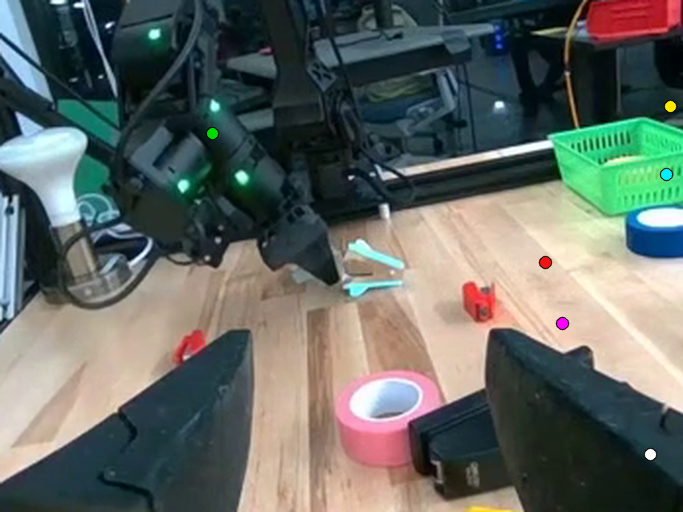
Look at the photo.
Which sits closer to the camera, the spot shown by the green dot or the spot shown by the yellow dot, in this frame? spot shown by the green dot
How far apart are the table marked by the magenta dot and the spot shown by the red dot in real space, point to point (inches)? 4
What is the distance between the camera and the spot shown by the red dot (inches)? 22
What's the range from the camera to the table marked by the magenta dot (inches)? 18
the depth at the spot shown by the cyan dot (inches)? 24
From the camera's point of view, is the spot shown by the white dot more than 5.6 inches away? No
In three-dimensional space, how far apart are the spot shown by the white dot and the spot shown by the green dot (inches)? 18
